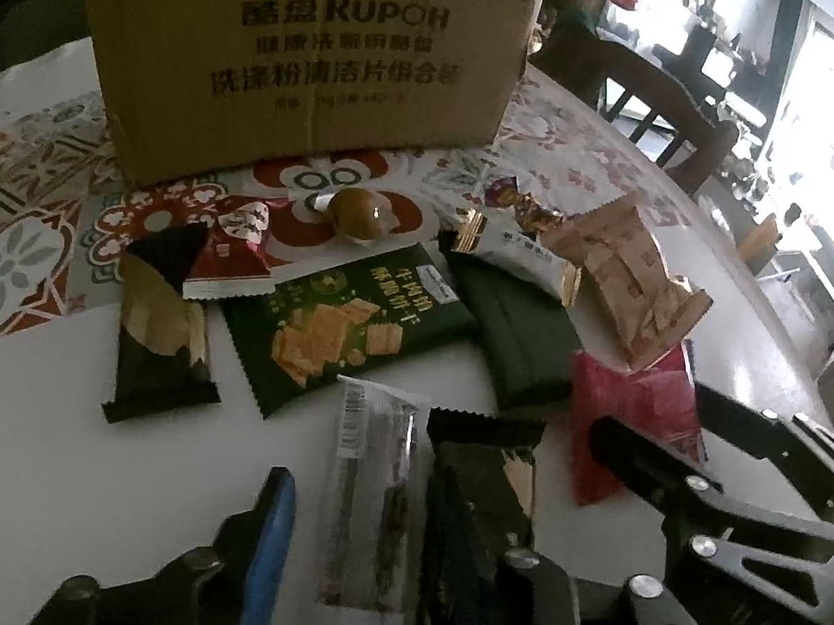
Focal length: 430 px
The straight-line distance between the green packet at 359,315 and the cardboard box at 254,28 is 14.0 centimeters.
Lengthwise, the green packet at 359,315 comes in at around 8.3 centimeters.
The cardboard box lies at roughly 14.1 centimeters from the camera.
